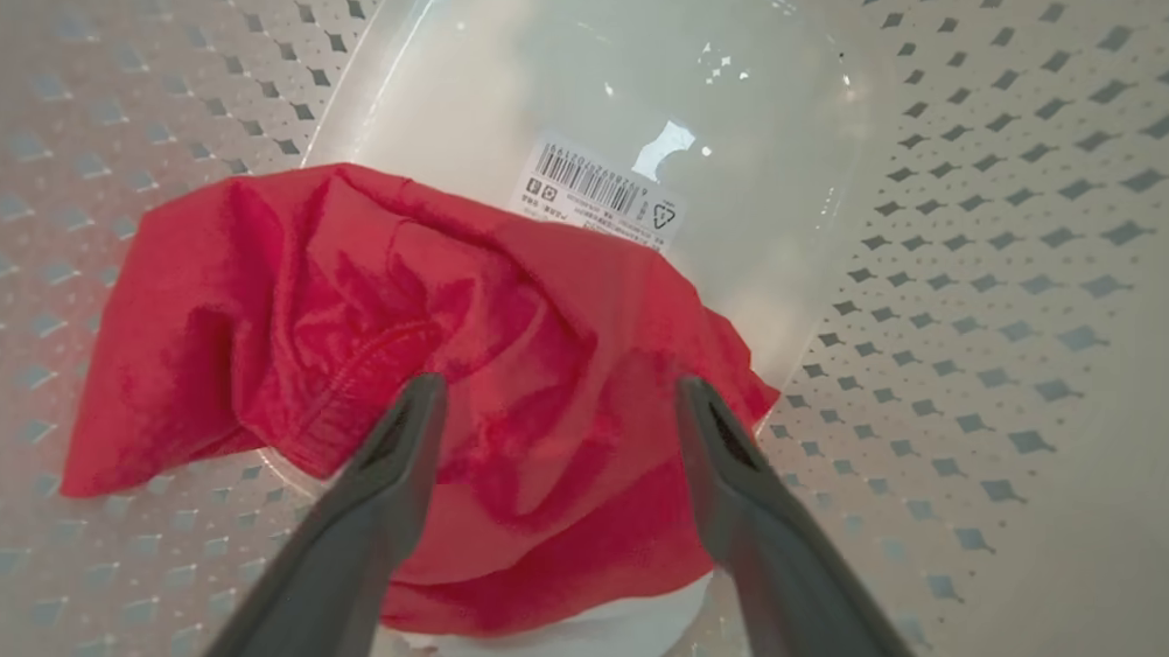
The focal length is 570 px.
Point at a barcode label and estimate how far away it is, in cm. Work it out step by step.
Position in the image: (603, 195)
Edges: (525, 168), (673, 234)
Size in the image = sqrt((673 - 525)**2 + (234 - 168)**2) = 162 px
Actual size ~ 6.1 cm
Depth = focal length * actual size / size in the image = 570 * 6.1 / 162 = 21.5 cm
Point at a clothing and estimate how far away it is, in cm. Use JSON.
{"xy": [406, 300], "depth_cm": 14.6}
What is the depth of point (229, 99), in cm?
14.0
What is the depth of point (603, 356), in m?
0.137
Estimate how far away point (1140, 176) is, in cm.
13.1
